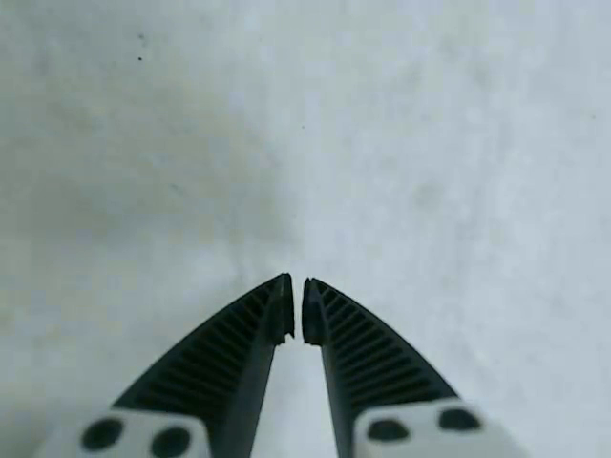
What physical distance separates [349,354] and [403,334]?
0.057 m

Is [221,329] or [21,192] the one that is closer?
[221,329]

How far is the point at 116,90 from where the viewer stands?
0.124 meters

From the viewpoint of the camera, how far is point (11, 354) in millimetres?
156

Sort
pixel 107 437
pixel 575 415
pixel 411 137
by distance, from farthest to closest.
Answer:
pixel 575 415, pixel 411 137, pixel 107 437

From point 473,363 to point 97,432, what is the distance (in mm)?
120

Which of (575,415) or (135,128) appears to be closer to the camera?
(135,128)

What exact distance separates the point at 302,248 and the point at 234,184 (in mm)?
29

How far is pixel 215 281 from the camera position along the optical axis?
0.470 ft

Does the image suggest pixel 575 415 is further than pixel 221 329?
Yes

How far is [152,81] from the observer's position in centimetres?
12.3

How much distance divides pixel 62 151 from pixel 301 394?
11.3 centimetres

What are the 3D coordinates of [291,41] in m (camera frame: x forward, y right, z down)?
(0.119, -0.007, -0.052)

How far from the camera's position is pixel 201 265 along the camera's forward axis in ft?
0.465

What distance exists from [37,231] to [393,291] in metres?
0.117

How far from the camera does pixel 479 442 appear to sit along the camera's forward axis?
7.0 centimetres

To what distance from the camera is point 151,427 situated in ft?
0.240

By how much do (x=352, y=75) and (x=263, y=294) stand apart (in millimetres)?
66

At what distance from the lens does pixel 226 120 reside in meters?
0.126

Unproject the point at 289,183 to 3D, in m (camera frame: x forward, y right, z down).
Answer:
(0.132, -0.008, -0.014)

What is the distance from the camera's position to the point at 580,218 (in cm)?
13.2

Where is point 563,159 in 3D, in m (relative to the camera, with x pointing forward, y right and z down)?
(0.126, 0.072, -0.020)

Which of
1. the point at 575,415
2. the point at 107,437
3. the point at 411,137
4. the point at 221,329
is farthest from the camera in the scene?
the point at 575,415
